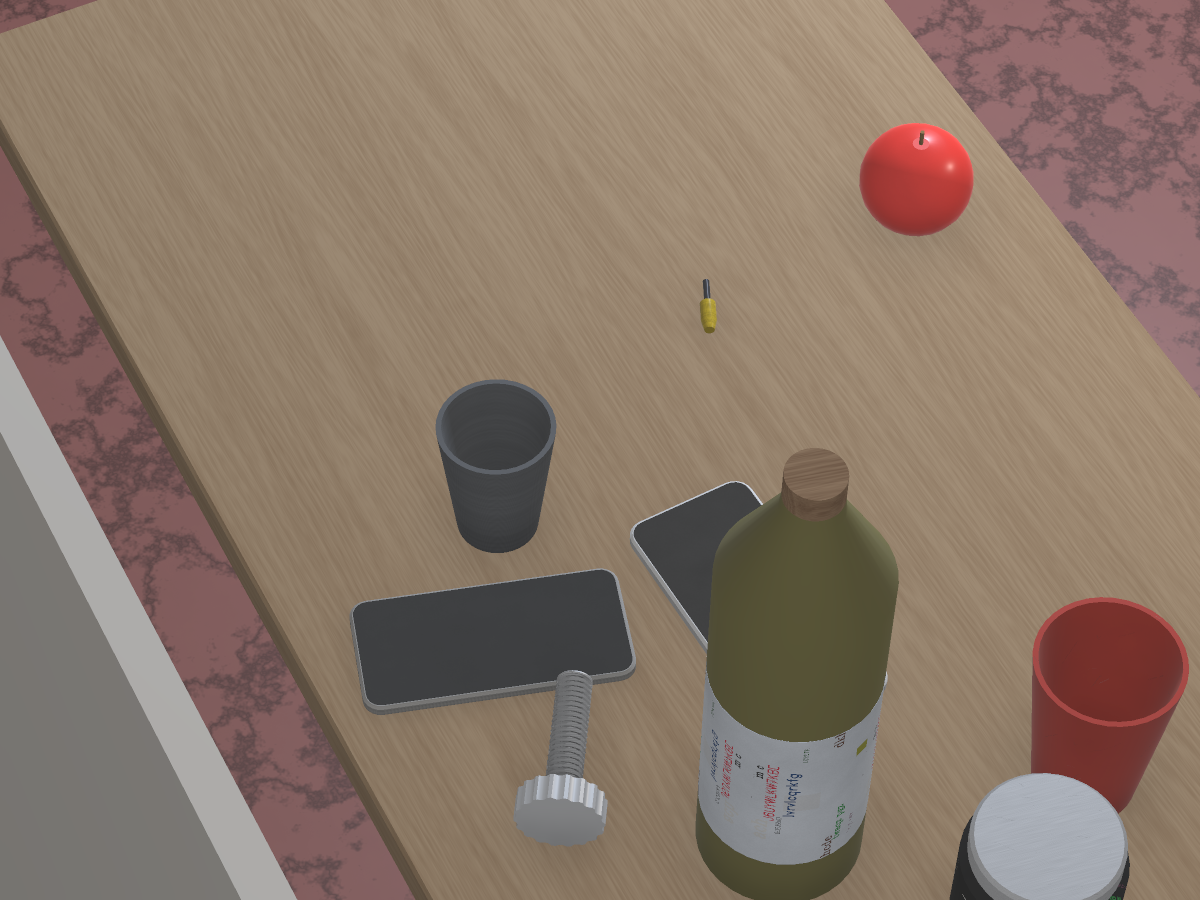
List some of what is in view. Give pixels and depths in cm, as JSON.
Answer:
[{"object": "plug", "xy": [708, 309], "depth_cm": 197.5}, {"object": "cup", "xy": [1106, 683], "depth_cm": 177.0}]

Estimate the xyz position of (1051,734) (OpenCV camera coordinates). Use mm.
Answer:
(231, 145, 1716)

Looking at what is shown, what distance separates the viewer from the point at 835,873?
1.736 metres

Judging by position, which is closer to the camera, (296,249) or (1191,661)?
(1191,661)

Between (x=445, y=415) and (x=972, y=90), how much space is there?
4.679 ft

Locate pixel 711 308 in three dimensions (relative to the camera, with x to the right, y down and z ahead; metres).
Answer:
(0.066, -0.083, 1.976)

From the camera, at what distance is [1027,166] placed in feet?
10.150

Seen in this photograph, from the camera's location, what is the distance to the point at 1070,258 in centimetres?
201.5

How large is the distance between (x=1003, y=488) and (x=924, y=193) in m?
0.190

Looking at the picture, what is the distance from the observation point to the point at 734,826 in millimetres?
1698

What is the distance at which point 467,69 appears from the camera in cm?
210.5

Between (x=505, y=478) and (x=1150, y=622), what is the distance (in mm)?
352

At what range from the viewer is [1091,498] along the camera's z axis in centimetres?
190.5

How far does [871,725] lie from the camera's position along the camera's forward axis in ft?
5.396

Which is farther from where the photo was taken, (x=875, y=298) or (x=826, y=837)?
(x=875, y=298)

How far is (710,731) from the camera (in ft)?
5.456

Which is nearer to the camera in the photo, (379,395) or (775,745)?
(775,745)

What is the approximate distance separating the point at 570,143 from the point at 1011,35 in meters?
1.219
